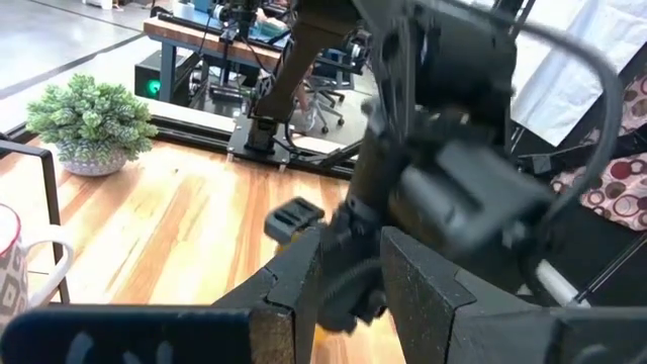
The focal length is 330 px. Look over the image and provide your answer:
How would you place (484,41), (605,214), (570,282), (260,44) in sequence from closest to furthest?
(484,41) → (260,44) → (605,214) → (570,282)

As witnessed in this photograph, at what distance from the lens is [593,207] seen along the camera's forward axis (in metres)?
2.043

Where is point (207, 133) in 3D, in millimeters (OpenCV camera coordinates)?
(-252, -108, 698)

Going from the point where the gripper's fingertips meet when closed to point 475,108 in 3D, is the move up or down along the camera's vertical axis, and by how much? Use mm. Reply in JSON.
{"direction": "up", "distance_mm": 65}

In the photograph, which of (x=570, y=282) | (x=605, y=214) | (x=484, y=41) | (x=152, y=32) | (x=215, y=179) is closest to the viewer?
(x=484, y=41)

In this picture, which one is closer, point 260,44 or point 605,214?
point 260,44

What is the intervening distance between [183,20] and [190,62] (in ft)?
1.793

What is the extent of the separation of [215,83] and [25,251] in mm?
2821

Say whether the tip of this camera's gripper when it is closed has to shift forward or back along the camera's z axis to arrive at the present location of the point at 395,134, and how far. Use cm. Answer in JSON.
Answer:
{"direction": "forward", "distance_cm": 7.6}

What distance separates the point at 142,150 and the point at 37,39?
4.001 m

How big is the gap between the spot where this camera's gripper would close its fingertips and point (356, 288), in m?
0.108

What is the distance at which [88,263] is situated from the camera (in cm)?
37.7

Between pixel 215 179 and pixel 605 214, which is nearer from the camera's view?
pixel 215 179

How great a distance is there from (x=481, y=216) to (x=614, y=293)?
8.401 ft

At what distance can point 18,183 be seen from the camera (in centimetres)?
44.6

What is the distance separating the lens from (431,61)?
172 mm

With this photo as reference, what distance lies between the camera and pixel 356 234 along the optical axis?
233 mm

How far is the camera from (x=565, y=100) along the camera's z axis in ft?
7.582

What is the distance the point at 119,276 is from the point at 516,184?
1.348ft

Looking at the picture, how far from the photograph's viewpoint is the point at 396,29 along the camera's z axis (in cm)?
18.3

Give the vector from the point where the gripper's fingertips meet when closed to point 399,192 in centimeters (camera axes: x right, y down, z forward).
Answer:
(3.2, -1.5, 7.7)

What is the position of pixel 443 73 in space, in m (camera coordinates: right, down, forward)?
(0.063, -0.060, 0.175)

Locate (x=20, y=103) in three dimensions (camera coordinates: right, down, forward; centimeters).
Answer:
(-215.3, -57.2, 228.7)

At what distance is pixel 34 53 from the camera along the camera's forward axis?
2959 millimetres

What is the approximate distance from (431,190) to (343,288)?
3.36 inches

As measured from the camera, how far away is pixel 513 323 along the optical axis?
45mm

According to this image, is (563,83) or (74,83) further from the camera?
(563,83)
